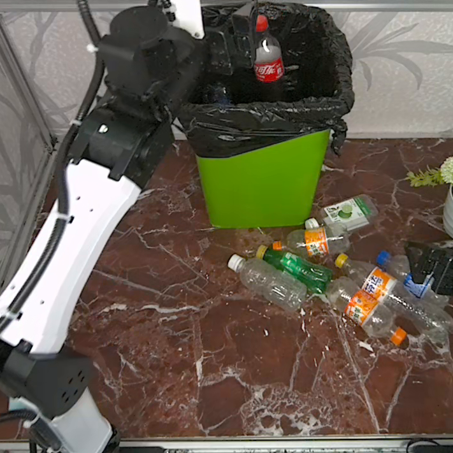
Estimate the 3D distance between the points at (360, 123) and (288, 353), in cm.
64.7
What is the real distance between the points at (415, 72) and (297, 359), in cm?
72.8
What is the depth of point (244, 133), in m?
0.788
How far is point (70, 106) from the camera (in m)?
1.207
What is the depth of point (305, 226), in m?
1.044
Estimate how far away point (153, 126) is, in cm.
48.6
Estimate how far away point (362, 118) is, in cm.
125.0
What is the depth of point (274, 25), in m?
0.944
